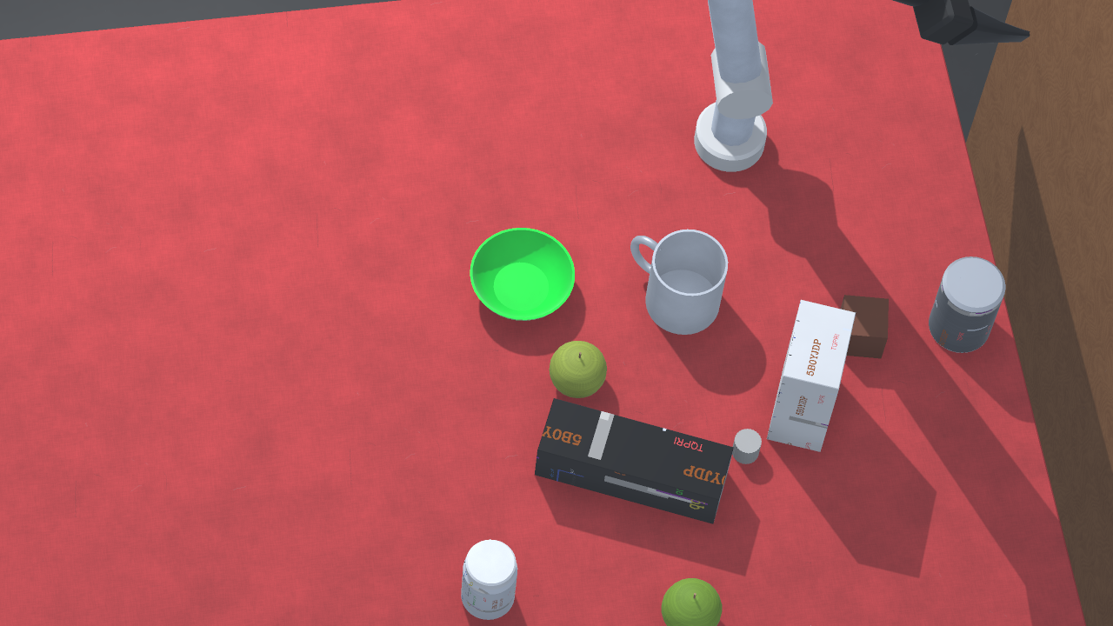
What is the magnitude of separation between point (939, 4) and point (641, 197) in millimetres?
493

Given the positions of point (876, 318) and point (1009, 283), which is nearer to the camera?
point (876, 318)

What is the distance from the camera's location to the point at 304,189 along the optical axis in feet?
12.799

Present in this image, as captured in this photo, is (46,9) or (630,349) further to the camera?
(46,9)

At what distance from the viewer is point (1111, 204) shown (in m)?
3.947

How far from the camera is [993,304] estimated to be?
12.323 feet

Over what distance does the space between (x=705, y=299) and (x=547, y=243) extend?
21.4 centimetres

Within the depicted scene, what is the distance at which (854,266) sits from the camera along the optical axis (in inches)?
153.32

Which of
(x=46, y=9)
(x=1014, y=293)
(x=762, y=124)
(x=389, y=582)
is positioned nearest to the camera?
(x=389, y=582)

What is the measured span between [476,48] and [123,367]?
61.2 centimetres

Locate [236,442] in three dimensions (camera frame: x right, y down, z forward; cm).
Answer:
(-37.0, 14.9, 373.8)

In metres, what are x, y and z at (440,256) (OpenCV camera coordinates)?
(-0.139, -0.068, 3.869)

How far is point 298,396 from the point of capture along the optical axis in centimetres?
377.0

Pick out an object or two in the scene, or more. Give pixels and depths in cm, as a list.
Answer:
- can [966, 304]: 375.2 cm
- jar [489, 580]: 356.7 cm

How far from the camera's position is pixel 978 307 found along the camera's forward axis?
375.1 cm

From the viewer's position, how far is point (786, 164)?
3956mm

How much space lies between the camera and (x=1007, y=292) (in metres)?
4.474

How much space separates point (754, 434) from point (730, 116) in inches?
15.18
